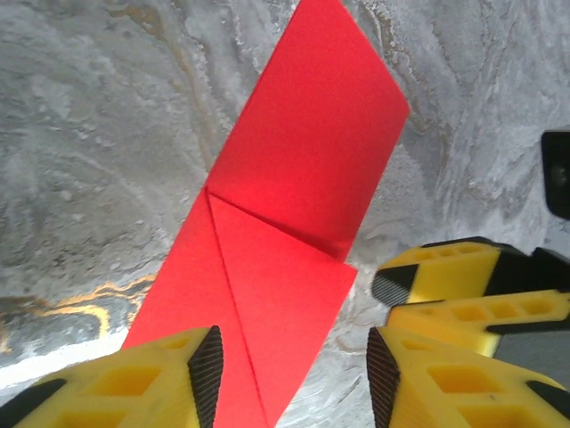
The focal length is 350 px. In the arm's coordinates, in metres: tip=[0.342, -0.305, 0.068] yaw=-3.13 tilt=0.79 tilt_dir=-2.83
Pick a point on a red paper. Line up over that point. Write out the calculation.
Red paper: pixel (254, 267)
Where the gripper would land: (197, 285)
Offset right in the image: about 0.026 m
Offset up in the image: about 0.001 m
Image right, in the arm's axes = (cos(yaw), sin(yaw)) = (cos(-3.13), sin(-3.13)) = (-1.000, -0.012)
Image up, in the arm's axes = (-sin(yaw), cos(yaw)) = (0.012, -1.000)
Move = offset right * image right + offset up * image up = 0.026 * (-1.000, -0.012) + 0.001 * (0.012, -1.000) = (-0.026, -0.001) m
Goal = tip + move = (0.342, -0.305) + (-0.026, -0.001) = (0.316, -0.306) m
Length of the move = sqrt((-0.026)^2 + (-0.001)^2) = 0.026 m
Lined up before moving (within 0.02 m)? 0.026 >= 0.02, so no
